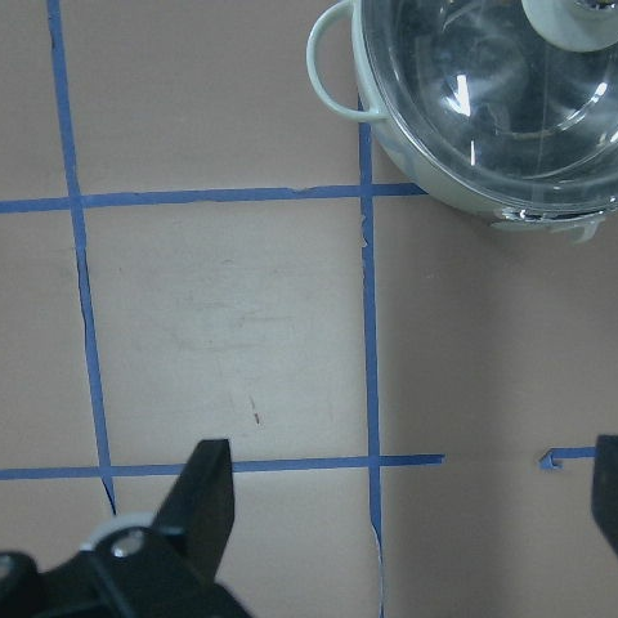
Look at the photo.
(1) Along the approach direction, how far must the gripper still advance to reach the lid, in centimeters? Leave out the unit.
Solution: 30.9
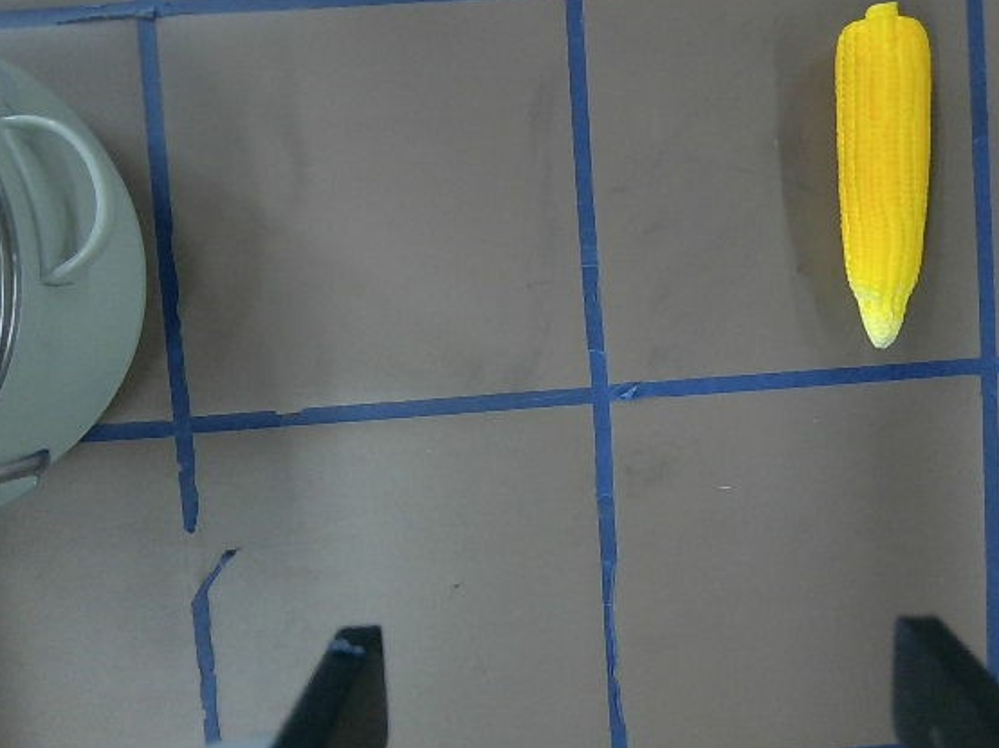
(2) Along the approach direction, how far must the gripper still advance to reach the lid, in centimeters? Leave out the unit.
Solution: 19.0
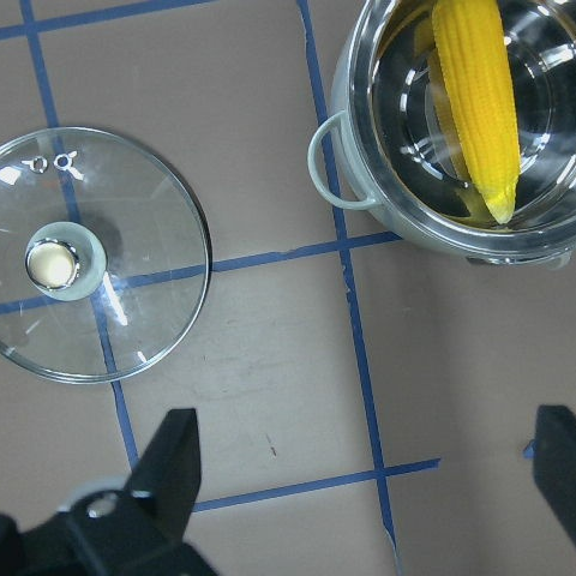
(3) Along the approach direction, how far must the gripper still advance to reach the corn seen at (472, 51), in centimeters? Leave out the unit.
Solution: 29.5
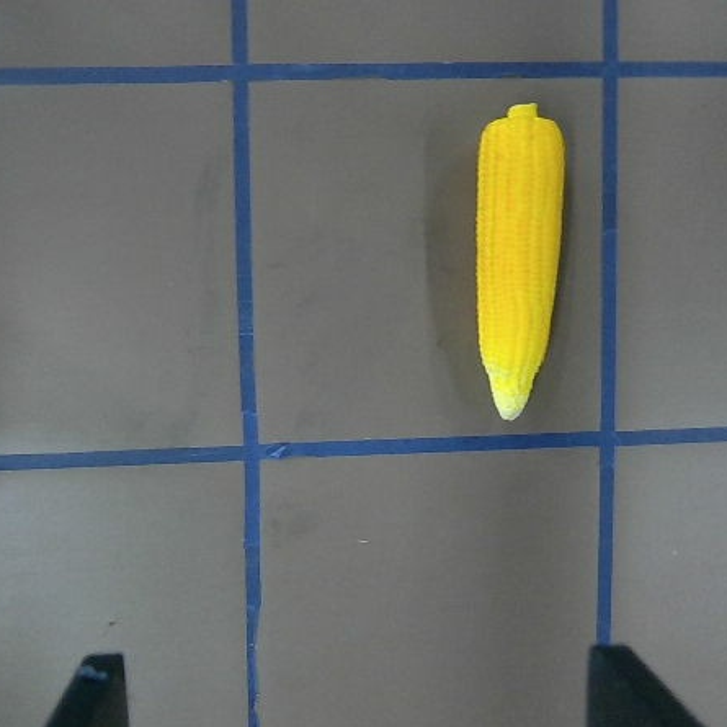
(4) Along the approach direction, how far must the gripper still advance to reach the corn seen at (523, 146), in centimeters? Leave out the unit.
Solution: 29.7
